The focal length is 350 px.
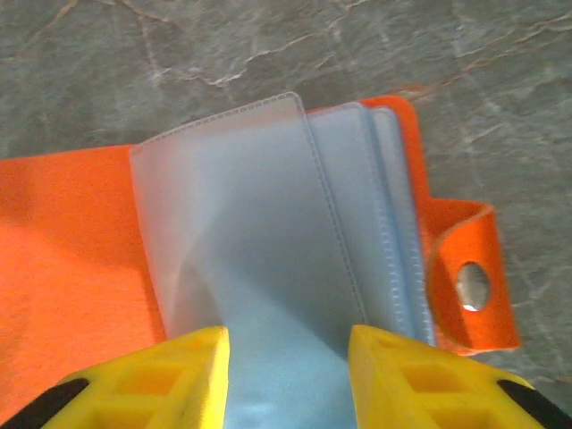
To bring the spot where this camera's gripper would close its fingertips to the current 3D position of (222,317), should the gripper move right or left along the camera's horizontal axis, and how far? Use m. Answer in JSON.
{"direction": "left", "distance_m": 0.019}

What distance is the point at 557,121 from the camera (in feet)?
0.29

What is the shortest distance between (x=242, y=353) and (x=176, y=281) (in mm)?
28

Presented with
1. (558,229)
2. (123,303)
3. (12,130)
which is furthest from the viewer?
(12,130)

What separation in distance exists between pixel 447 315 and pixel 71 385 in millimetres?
82

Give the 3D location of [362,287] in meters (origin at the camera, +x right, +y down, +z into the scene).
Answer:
(0.019, 0.020, 0.091)

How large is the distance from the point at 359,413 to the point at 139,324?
0.228 feet

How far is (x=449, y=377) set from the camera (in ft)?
0.23

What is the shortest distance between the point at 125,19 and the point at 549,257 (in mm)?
155

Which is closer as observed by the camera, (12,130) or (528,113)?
(528,113)

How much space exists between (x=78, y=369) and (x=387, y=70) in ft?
0.43

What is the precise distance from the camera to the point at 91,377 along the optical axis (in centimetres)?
6.5

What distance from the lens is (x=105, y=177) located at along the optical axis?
0.363ft

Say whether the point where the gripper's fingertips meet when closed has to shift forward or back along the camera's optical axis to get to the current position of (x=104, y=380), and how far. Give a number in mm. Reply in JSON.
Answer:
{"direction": "back", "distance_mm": 29}

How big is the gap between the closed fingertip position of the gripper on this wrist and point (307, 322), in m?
0.007

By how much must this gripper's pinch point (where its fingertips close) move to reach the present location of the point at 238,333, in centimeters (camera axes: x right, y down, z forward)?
(-1.5, -0.1, 0.4)

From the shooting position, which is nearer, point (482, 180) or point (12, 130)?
point (482, 180)

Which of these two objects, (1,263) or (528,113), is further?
(1,263)

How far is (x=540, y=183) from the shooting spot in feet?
0.29

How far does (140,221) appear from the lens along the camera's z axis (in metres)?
0.11

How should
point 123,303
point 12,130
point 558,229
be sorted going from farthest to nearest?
point 12,130 → point 123,303 → point 558,229

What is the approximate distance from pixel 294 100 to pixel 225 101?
29 mm

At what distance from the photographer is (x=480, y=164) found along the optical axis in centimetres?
9.3

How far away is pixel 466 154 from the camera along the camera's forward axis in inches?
3.71

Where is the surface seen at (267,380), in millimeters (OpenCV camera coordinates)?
(-6, 47, 96)

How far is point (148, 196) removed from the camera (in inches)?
4.08

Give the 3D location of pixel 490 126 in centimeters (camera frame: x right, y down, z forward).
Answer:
(5.4, -2.3, 9.3)
